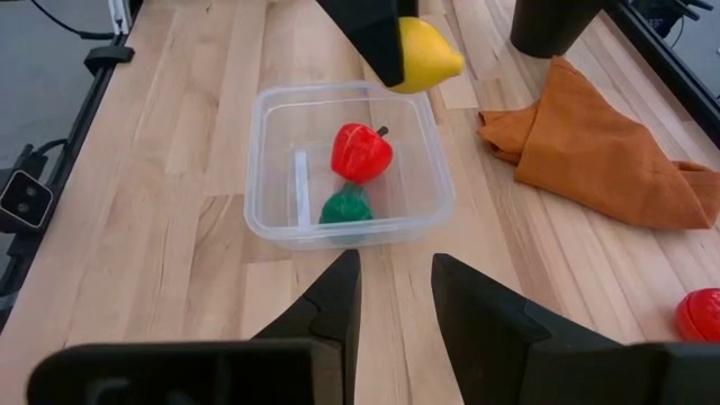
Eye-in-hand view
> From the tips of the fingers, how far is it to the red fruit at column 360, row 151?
About 9.8 in.
